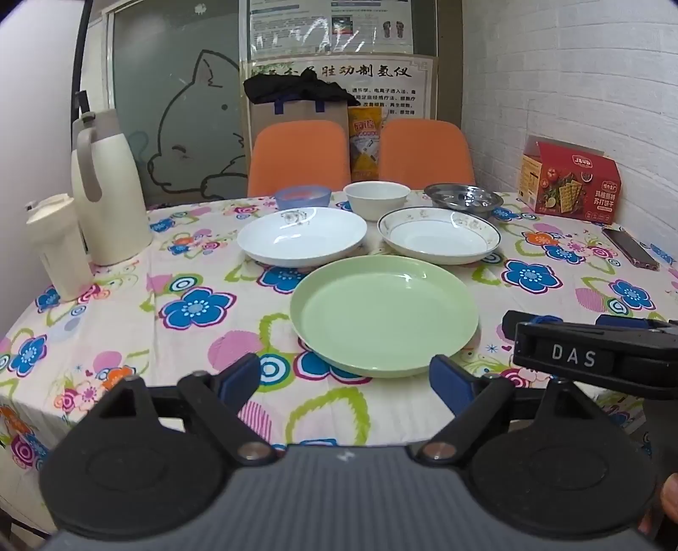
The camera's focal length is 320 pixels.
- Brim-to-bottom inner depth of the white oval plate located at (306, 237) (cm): 2.8 centimeters
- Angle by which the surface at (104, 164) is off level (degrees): 83 deg
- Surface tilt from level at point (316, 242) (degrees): 3 deg
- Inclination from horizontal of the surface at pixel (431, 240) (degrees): 1 deg
